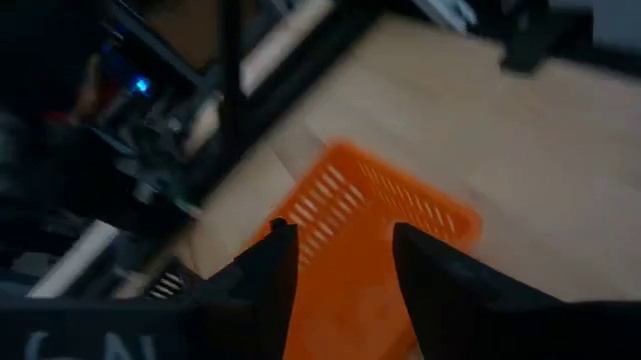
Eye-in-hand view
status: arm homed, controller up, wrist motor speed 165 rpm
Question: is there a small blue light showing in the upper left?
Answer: Yes, there's a small glowing blue light there.

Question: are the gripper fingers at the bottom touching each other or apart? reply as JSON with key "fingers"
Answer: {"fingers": "apart"}

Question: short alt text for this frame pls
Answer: Blurry gripper view over an orange basket

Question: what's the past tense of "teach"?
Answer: Taught

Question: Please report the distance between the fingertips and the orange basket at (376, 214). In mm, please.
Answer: Around 136 millimeters.

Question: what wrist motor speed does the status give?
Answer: 165 rpm

